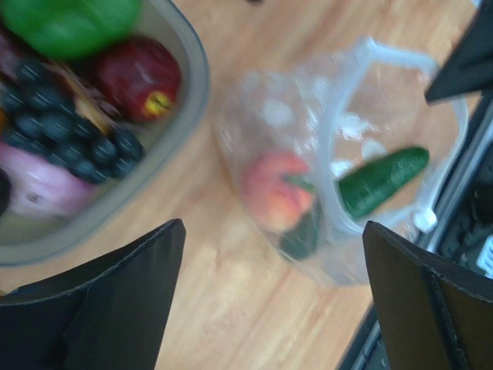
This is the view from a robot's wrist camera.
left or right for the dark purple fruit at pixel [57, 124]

left

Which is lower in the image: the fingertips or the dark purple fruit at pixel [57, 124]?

The fingertips.

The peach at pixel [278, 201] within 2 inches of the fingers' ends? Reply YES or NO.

NO.

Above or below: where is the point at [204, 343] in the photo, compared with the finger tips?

Below.

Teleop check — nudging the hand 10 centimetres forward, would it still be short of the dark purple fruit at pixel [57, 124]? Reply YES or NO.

NO.

